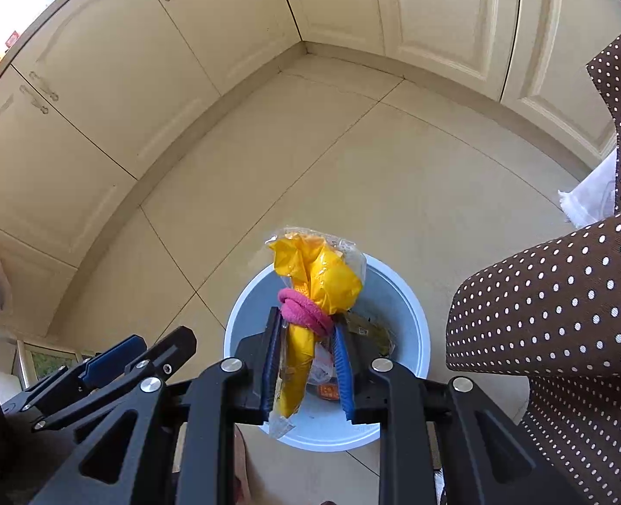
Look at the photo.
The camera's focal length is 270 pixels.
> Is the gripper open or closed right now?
Closed on the yellow bundle.
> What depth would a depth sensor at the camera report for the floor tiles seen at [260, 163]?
approx. 752 mm
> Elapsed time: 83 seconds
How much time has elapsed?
83 seconds
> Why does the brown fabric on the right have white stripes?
The brown fabric has white dots, not stripes.
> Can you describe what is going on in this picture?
A black gripper is holding a bundle of yellow and clear plastic with a pink band around it, above a round, light-colored bin. The bin stands on a beige tiled floor with cream cabinets around it. Brown fabric with white dots is visible on the right.
